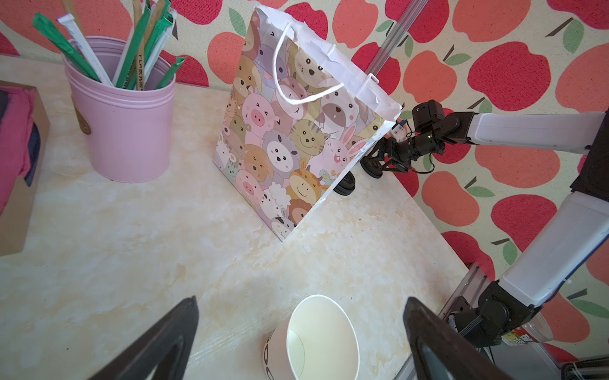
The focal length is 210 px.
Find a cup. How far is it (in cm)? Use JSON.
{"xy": [311, 349], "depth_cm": 31.5}
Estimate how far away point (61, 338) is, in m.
0.22
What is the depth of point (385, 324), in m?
0.40
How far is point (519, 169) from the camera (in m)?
0.59
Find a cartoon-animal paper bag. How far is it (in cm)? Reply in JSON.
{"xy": [303, 122], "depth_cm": 28.5}
